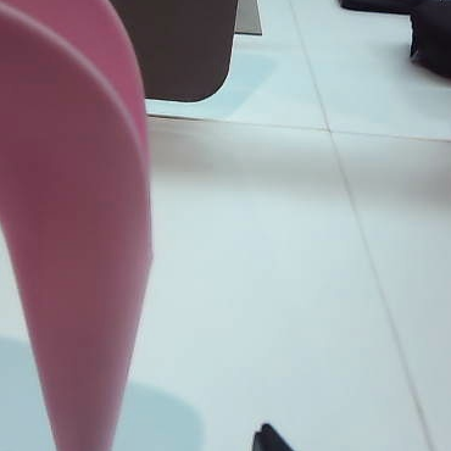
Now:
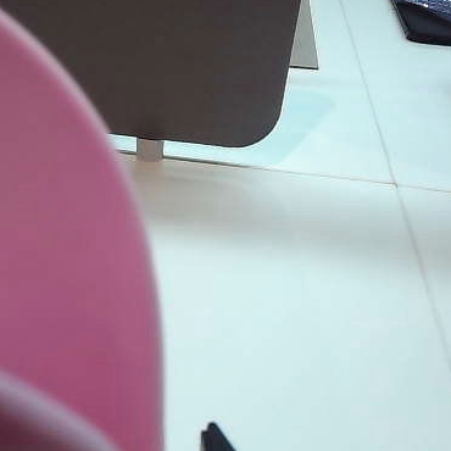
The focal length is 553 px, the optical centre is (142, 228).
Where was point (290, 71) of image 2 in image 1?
[236, 36]
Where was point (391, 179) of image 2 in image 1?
[326, 127]
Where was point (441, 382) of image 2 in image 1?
[364, 277]
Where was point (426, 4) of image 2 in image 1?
out of view
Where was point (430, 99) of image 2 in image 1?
[361, 59]
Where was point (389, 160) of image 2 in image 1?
[324, 111]
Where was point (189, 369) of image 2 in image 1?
[161, 279]
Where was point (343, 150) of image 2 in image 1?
[284, 104]
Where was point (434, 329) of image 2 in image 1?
[359, 240]
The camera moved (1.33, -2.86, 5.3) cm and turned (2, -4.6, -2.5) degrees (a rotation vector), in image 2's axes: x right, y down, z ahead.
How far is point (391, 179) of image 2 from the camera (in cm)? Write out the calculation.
In image 1: (326, 127)
Lens distortion: small
Without the rotation = (326, 127) rotated by (-2, 4.6, 2.5) degrees = (380, 153)
Shift in y = 153 - 179 = -26 px
Pixels from centre = 153 - 228 = -75 px
Depth = (focal length * move down - pixels from centre * move ahead) / shift = (553 * (-2.86) - (-75) * 5.3) / (-26) = (-1581.58 - (-397.5)) / (-26) = -1184.08 / (-26) = 45.5 cm
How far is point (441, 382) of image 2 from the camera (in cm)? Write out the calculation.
In image 1: (364, 277)
Lens distortion: small
Without the rotation = (364, 277) rotated by (-2, 4.6, 2.5) degrees = (416, 310)
Shift in y = 310 - 382 = -72 px
Pixels from centre = 310 - 228 = 82 px
Depth = (focal length * move down - pixels from centre * move ahead) / shift = (553 * (-2.86) - 82 * 5.3) / (-72) = (-1581.58 - 434.6) / (-72) = -2016.18 / (-72) = 28.0 cm
